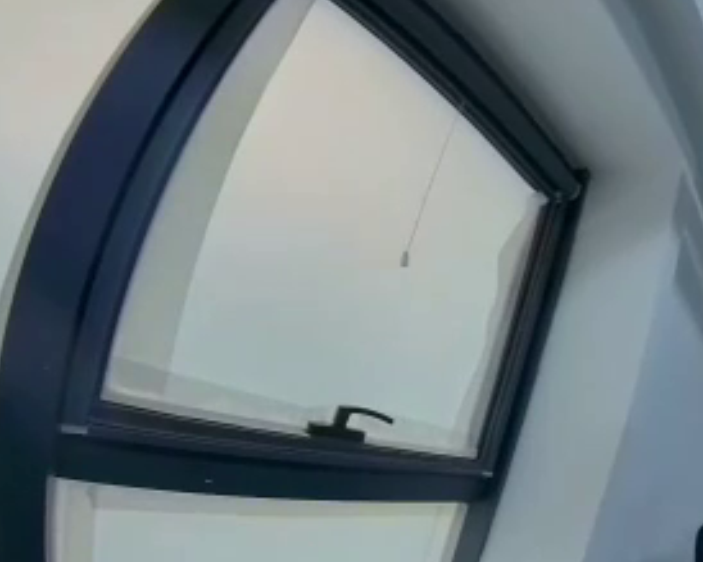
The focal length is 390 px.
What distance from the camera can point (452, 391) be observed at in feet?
2.754

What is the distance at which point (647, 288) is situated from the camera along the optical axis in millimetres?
686

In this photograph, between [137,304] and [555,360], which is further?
[555,360]

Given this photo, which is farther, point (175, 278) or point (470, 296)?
point (470, 296)

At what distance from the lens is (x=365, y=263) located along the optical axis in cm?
73.7

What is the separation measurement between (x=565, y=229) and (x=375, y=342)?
0.596 metres

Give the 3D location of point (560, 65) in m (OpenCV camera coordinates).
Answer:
(0.393, -0.475, 0.716)

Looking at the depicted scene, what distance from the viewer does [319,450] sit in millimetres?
607

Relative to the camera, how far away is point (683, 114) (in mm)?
710

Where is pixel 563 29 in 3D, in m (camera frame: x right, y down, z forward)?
(0.353, -0.503, 0.636)

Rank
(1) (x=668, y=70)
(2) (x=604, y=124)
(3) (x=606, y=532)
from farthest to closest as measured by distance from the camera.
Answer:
1. (2) (x=604, y=124)
2. (1) (x=668, y=70)
3. (3) (x=606, y=532)

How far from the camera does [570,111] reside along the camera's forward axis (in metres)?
0.819

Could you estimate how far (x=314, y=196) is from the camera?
690 mm

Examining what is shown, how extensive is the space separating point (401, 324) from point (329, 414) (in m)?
0.225

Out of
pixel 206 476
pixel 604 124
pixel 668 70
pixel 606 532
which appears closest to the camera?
pixel 206 476

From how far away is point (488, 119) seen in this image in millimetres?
790

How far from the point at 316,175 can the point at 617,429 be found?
751mm

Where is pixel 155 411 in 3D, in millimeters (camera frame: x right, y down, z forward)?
(-272, 160, 510)

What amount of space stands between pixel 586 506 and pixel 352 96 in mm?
924

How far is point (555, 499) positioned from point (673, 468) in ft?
3.429

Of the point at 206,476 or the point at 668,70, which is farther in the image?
the point at 668,70

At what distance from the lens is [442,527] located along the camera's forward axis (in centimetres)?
79.3

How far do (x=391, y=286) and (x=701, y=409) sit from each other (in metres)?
1.501
